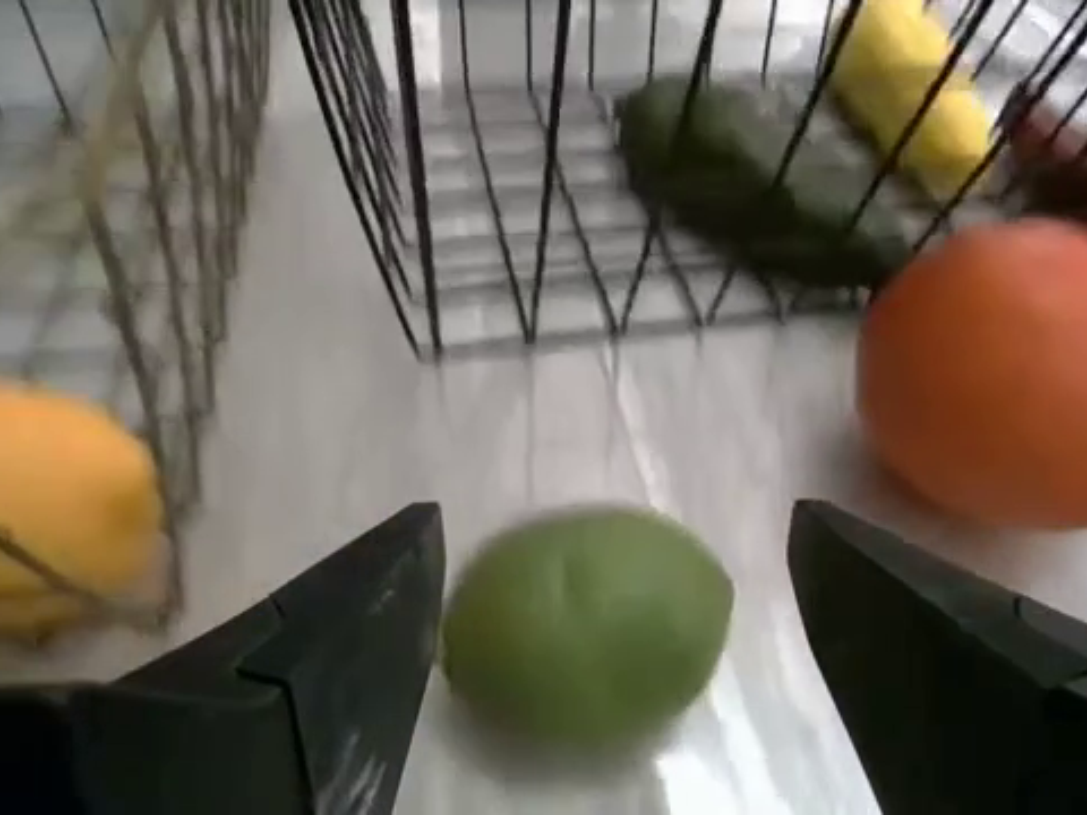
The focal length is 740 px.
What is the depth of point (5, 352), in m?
0.226
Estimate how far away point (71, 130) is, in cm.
30.8
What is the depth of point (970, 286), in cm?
16.7
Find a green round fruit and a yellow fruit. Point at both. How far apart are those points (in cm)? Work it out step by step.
Green round fruit: pixel (583, 635), depth ≈ 13.5 cm
Yellow fruit: pixel (21, 451), depth ≈ 14.3 cm
Gap in the image plane ≈ 11.4 cm
Depth gap = 14.3 - 13.5 = 0.8 cm
Distance = √(gap in the image plane² + depth gap²) = √(11.4² + 0.8²) = 11.4 cm
